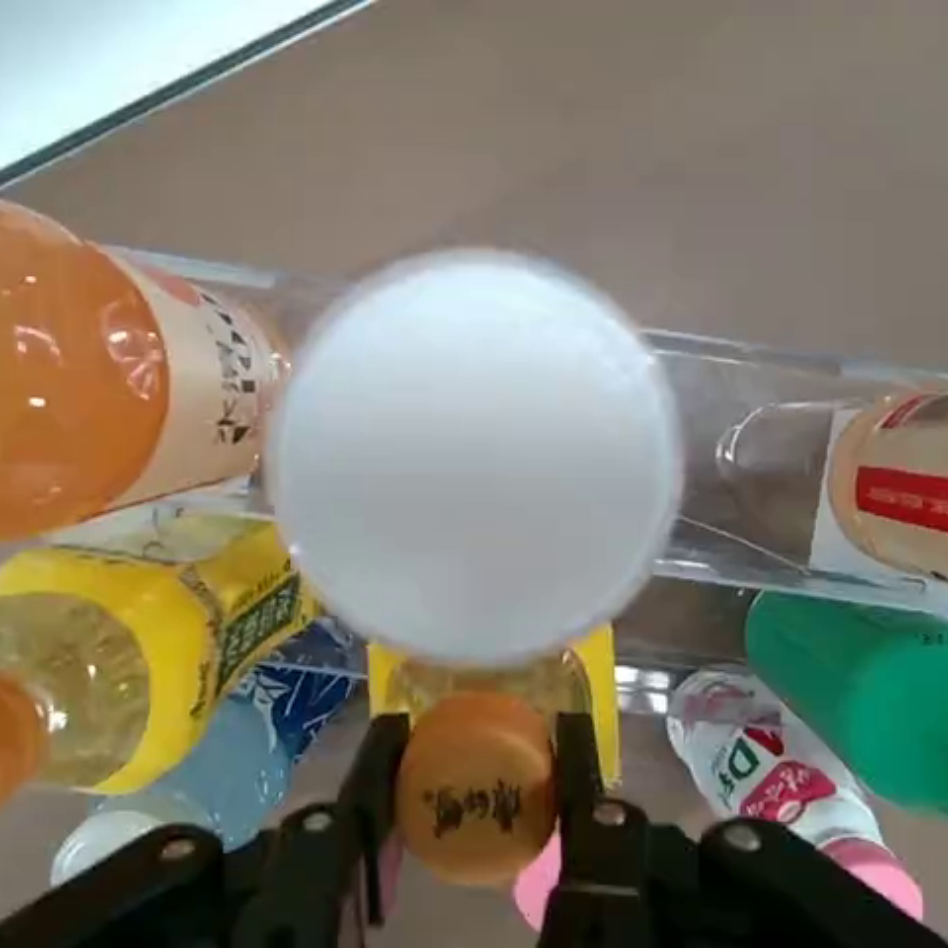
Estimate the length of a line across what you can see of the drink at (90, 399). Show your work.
Physical size: about 5.3 cm
Endpoints: (90, 243), (90, 516)
Size in pixels = 516 - 243 = 273 px
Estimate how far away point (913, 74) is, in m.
0.448
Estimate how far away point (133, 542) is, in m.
0.215
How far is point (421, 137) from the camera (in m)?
0.441
